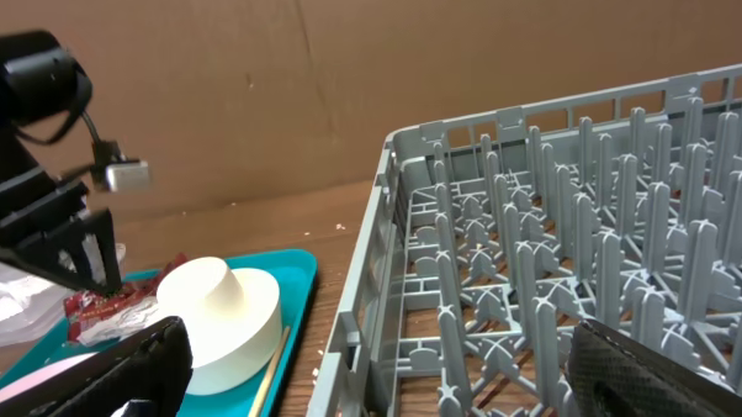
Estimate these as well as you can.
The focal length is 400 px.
For the fingers to line up with the teal tray at [290, 264], the hand should shift 10.5cm to the left.
The grey dish rack at [668, 169] is positioned to the gripper's right.
Looking down the gripper's axis, the fingertips are behind the teal tray at [290, 264] by 31.7cm.
